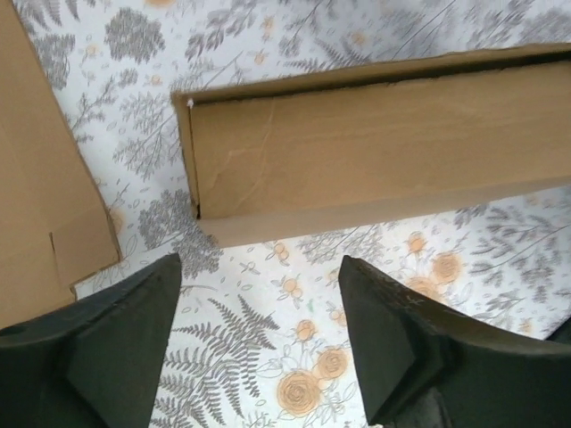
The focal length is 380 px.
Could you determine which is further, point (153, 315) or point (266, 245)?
point (266, 245)

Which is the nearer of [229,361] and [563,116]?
[563,116]

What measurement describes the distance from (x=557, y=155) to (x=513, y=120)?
0.097ft

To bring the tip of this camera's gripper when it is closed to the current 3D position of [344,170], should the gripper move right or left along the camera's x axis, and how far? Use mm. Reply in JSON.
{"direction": "right", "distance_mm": 41}

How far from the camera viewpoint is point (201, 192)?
0.186 m

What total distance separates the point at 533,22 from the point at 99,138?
48.3 cm

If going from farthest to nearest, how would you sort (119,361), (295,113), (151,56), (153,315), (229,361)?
(151,56)
(229,361)
(295,113)
(153,315)
(119,361)

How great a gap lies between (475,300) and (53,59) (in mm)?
484

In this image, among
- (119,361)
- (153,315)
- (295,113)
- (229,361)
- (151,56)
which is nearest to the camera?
(119,361)

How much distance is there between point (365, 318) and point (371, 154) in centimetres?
10.6

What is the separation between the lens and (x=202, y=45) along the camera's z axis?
39.0cm

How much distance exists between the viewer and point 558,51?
0.698 feet

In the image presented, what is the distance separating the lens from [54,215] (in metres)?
0.341

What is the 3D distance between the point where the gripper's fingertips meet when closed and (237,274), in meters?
0.218

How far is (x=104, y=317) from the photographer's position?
8.2cm

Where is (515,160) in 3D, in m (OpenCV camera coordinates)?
(0.121, -0.028, 0.209)

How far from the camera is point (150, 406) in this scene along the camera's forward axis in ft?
0.374

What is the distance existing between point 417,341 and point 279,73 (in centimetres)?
36.1

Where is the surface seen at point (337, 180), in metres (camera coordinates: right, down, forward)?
(0.026, -0.017, 0.196)

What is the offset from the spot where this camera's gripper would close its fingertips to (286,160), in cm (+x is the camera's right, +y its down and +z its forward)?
(1.1, -4.7, 4.5)

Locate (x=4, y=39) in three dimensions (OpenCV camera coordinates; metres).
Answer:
(-0.274, -0.170, 0.356)

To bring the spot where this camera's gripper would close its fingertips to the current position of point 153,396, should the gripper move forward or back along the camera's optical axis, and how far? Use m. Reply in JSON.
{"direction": "back", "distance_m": 0.032}

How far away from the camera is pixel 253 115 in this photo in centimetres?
19.6

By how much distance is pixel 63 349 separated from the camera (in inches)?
2.51

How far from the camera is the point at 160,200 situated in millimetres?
362

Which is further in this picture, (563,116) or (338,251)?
(338,251)

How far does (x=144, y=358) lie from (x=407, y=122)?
16.8cm
